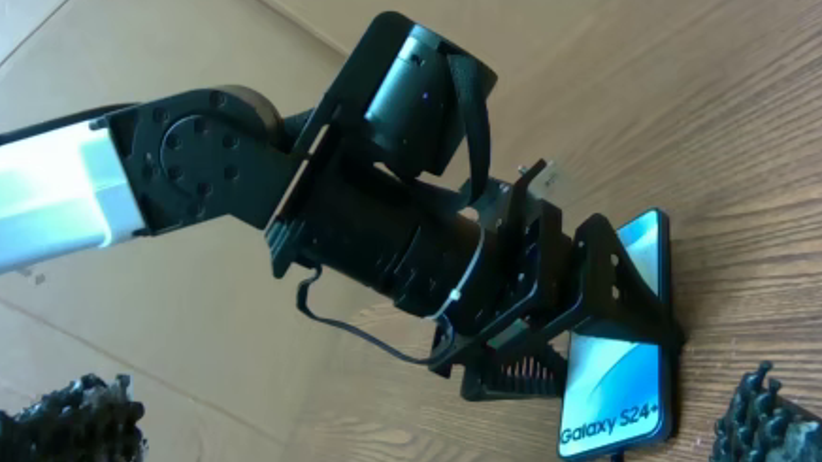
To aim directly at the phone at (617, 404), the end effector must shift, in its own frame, down.
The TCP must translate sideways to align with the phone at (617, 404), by 98 mm to the right.
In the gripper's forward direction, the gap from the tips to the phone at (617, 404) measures 175 mm.
